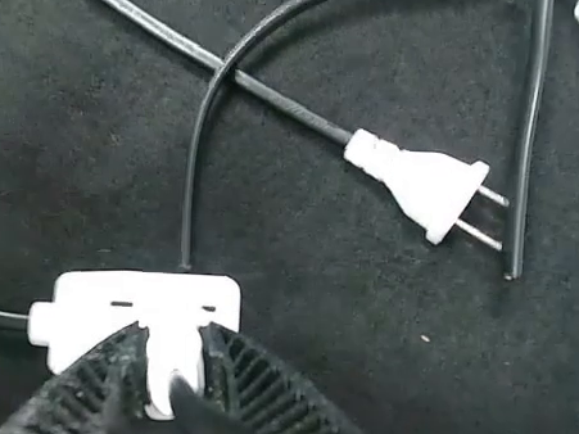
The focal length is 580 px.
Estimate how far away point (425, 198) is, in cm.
16.8
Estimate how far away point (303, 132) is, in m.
0.184
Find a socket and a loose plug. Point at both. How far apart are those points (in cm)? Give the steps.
Socket: pixel (136, 303), depth: about 14.9 cm
Loose plug: pixel (417, 186), depth: about 16.9 cm
Gap in the image plane: about 8.5 cm
Depth gap = 16.9 - 14.9 = 2.0 cm
Distance = sqrt(gap in the image plane^2 + depth gap^2) = sqrt(8.5^2 + 2.0^2) = 8.7 cm
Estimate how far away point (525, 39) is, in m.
0.187
